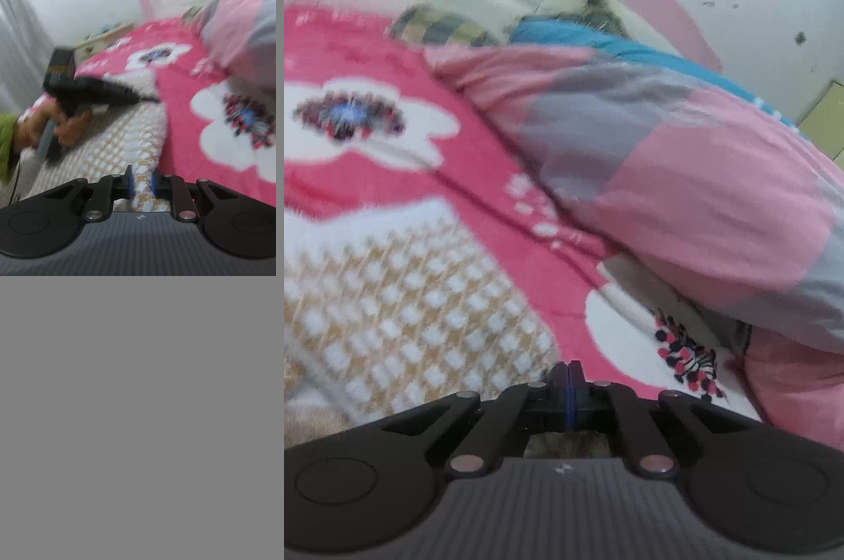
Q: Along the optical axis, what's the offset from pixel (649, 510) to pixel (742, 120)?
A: Roughly 17.6 centimeters.
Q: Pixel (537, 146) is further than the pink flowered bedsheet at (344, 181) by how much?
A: Around 13.3 centimeters deeper.
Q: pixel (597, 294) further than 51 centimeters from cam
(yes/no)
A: no
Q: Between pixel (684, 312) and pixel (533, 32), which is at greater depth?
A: It's pixel (533, 32).
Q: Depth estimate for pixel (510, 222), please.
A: Close to 25.0 centimeters.
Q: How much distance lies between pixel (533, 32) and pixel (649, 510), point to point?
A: ~55.8 centimeters
